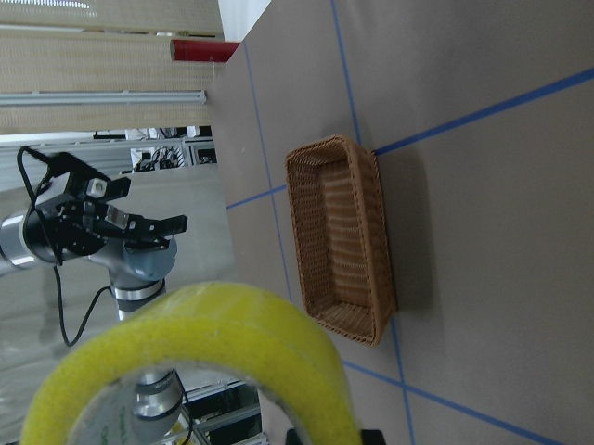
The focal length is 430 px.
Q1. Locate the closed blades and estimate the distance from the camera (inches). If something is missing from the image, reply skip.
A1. skip

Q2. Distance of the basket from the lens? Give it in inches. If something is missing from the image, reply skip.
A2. I'd say 32.9 inches.

